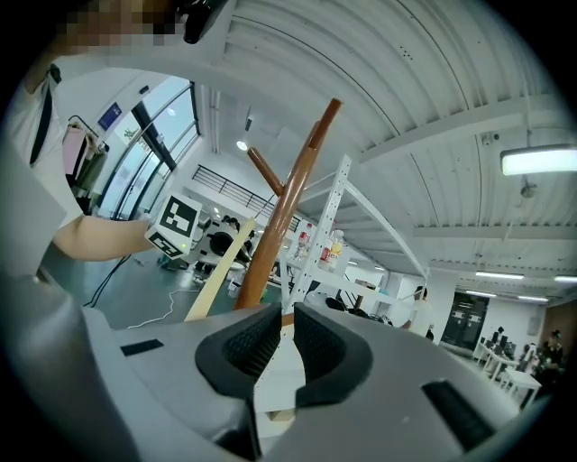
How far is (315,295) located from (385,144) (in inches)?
63.28

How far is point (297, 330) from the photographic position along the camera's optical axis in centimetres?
9.5

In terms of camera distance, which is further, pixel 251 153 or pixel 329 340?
pixel 251 153

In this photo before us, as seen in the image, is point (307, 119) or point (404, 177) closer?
point (307, 119)

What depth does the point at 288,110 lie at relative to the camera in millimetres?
1043

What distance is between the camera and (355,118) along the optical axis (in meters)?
0.99

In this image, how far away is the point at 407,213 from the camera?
6.064 feet

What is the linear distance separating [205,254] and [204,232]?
4.0cm

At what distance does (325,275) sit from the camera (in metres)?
0.52

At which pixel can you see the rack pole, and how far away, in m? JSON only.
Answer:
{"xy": [279, 217], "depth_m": 0.187}

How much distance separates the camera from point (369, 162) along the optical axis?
4.107 ft

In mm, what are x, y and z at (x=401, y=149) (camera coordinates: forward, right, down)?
(917, 1037, -770)

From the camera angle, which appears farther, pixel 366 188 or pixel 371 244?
pixel 366 188

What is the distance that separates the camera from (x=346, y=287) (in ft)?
1.88

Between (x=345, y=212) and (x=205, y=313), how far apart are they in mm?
904

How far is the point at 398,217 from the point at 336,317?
9.125 ft

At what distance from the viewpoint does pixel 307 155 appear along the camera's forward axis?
8.43 inches

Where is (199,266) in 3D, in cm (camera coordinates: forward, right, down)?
(275.1, -202.6, 76.3)
